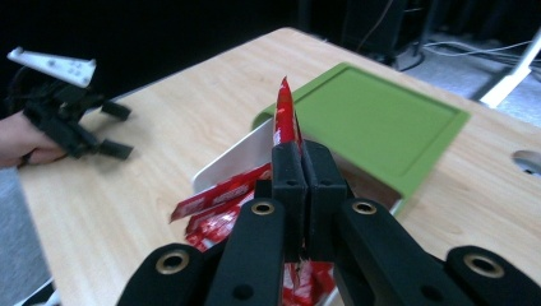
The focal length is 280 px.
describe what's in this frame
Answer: A black gripper holds a red packet above a white container of similar packets with a green lid-like panel beside it, on a wooden table where a hand holds another black device at the left.
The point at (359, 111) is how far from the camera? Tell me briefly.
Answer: About 254 millimetres from the camera.
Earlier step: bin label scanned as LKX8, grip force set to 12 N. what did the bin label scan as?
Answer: The bin label scanned as LKX8.
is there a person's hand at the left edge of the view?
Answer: Yes, at the left edge
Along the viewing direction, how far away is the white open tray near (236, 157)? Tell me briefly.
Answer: Roughly 253 millimetres.
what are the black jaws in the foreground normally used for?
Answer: Gripping and picking up objects
